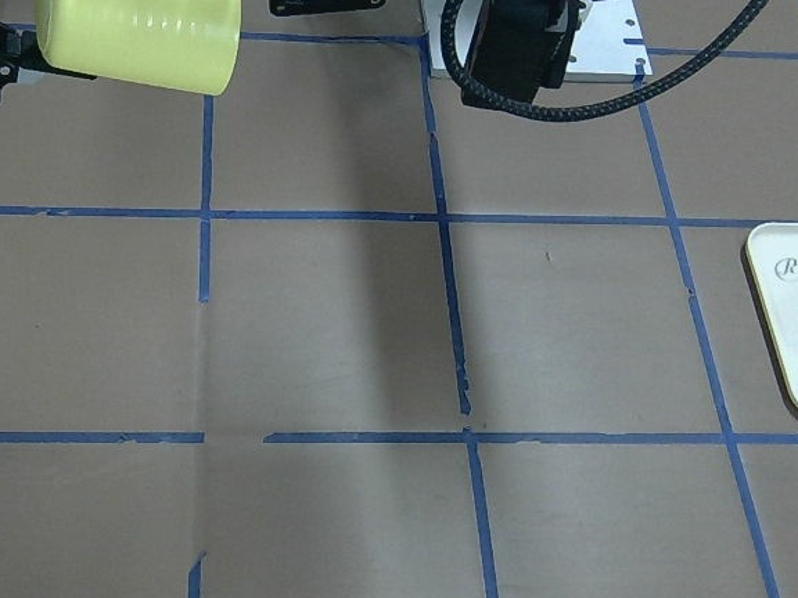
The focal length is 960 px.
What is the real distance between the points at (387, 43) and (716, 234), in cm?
40.8
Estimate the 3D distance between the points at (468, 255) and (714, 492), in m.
0.309
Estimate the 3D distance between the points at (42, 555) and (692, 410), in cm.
59.5
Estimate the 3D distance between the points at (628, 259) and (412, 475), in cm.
32.9
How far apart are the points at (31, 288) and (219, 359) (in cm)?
19.4
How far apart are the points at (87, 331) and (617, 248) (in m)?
0.532
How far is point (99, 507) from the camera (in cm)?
82.1
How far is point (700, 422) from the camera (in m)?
0.874
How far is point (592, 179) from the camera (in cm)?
101.8
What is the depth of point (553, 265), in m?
0.957
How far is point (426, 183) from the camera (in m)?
1.002
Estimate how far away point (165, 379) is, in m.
0.875
